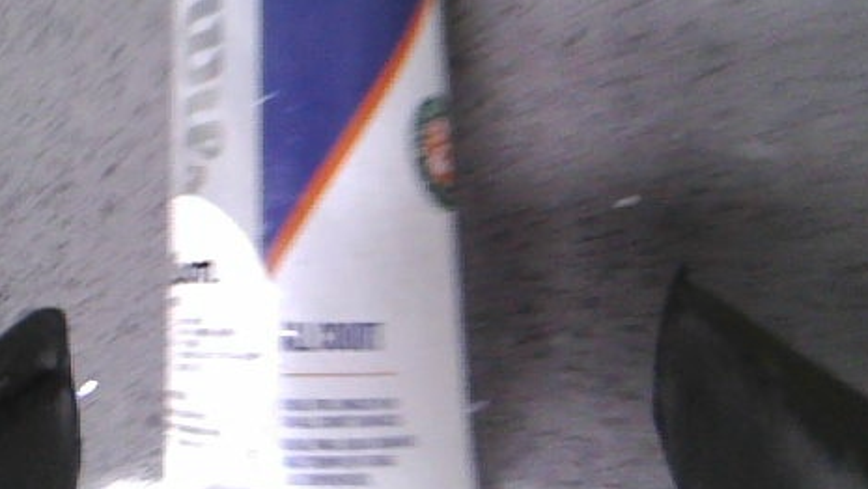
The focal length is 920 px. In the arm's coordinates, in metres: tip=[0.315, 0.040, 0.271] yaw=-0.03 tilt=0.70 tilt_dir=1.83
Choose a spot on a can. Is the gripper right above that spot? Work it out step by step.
Can: pixel (320, 465)
Where the gripper would land: (503, 382)
Error right in the image: about -0.035 m
Error up in the image: about -0.017 m
Image right, in the arm's axes = (cos(yaw), sin(yaw)) = (cos(-0.03), sin(-0.03)) = (1.000, -0.030)
Image up, in the arm's axes = (-sin(yaw), cos(yaw)) = (0.030, 1.000)
Move = error right * image right + error up * image up = -0.035 * (1.000, -0.030) + (-0.017) * (0.030, 1.000) = (-0.036, -0.016) m
New position = tip + move = (0.315, 0.040) + (-0.036, -0.016) = (0.279, 0.024) m
Distance to move = sqrt((-0.036)^2 + (-0.016)^2) = 0.039 m
Lined up (within 0.02 m)? 0.039 >= 0.02, so no
